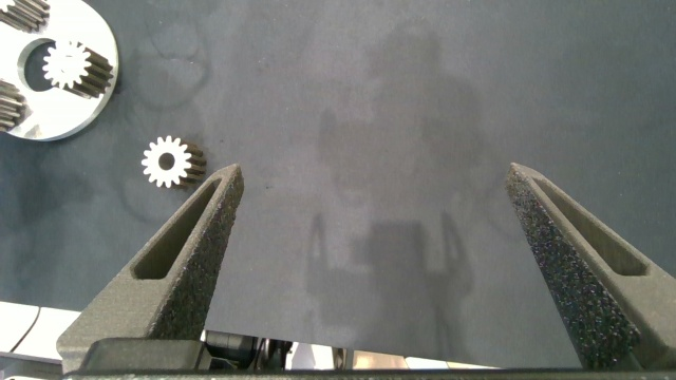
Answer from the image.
Measured from the camera, the point at 640,22 is 27.0 cm away.
The camera sees the plate at 100,100 at a depth of 30.5 cm.
The image puts the point at 170,136 at a depth of 30.2 cm.
In the comparison between the point at 381,219 and the point at 642,356, the closer to the camera is the point at 642,356.
